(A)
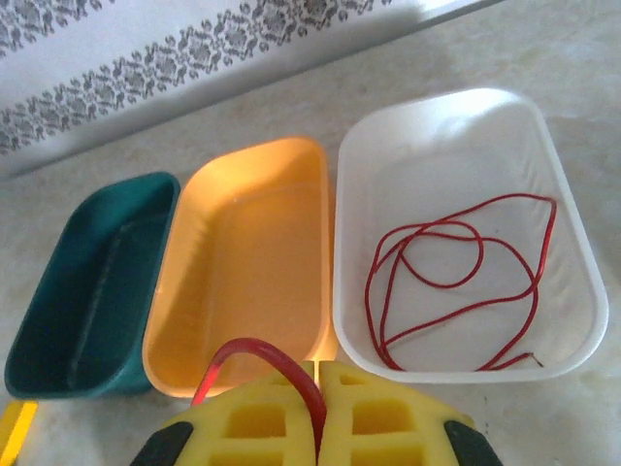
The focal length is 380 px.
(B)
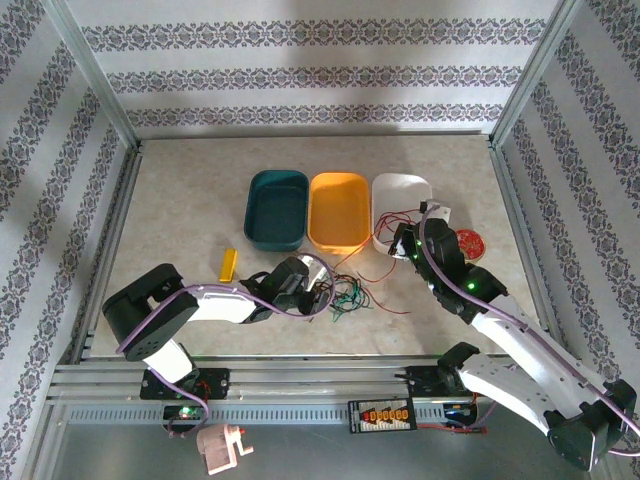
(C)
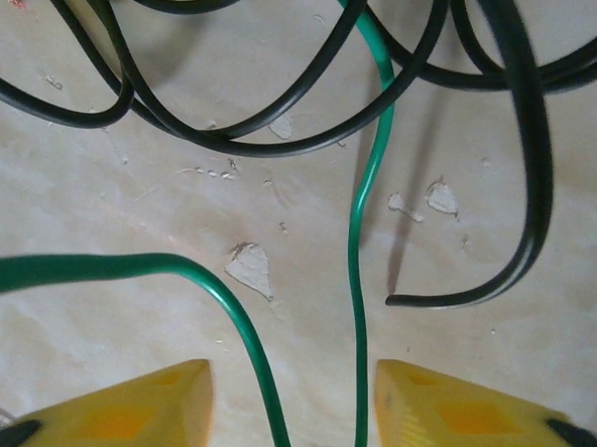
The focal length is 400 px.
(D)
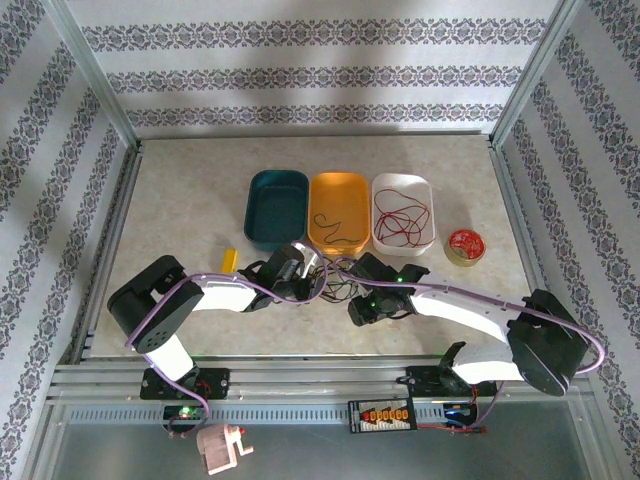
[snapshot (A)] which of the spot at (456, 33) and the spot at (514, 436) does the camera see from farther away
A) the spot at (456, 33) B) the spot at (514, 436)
A)
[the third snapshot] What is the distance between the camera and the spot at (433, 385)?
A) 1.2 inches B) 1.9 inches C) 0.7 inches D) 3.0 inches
D)
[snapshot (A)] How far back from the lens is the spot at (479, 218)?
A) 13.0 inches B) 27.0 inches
A)
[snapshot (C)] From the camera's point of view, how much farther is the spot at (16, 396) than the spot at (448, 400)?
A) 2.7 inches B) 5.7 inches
A)
